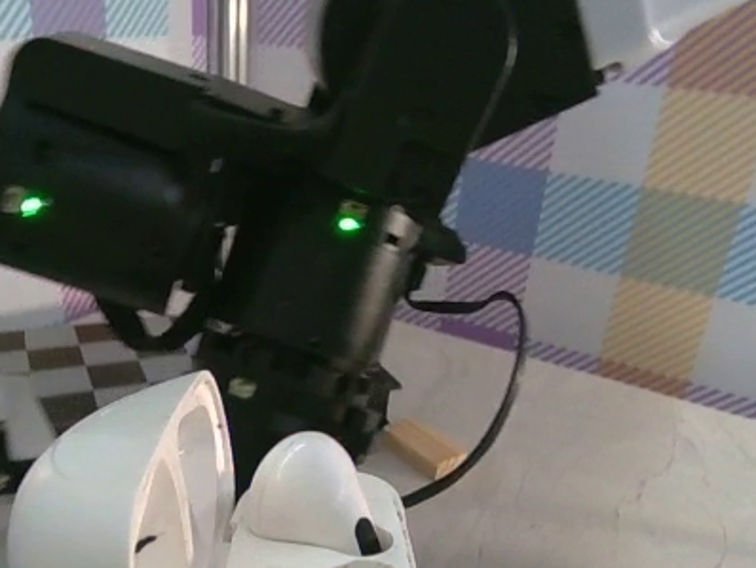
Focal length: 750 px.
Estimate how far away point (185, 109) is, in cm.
19.3
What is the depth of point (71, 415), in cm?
49.8
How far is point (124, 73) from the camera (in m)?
0.19
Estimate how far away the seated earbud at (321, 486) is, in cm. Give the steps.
True size ≈ 1.2 cm
Edge pixels: (310, 545), (331, 438)
Size in pixels = √((331 - 310)² + (545 - 438)²) = 109 px
Depth = focal length · true size / size in pixels = 750 · 1.2 / 109 = 8.3 cm
